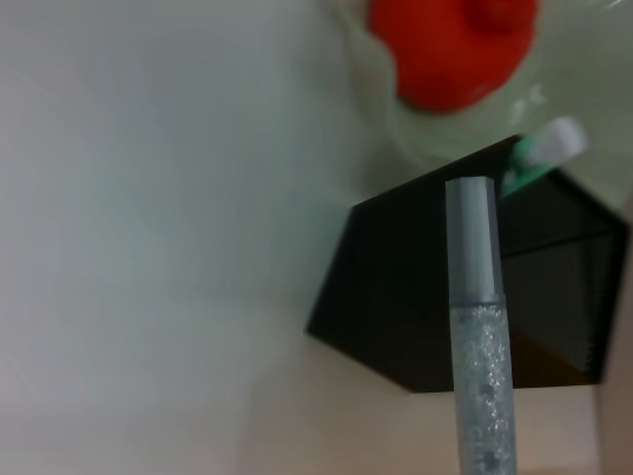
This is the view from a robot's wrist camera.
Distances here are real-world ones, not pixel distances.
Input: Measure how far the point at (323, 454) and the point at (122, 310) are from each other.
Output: 0.112 m
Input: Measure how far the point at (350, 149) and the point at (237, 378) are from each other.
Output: 0.133 m
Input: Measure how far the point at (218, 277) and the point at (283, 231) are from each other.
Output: 0.041 m
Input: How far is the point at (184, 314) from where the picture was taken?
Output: 0.303 m
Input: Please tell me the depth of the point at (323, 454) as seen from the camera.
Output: 0.324 m
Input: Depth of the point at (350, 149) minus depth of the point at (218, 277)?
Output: 0.054 m
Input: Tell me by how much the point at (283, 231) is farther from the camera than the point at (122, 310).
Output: 0.048 m
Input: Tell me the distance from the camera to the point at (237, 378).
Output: 0.309 m
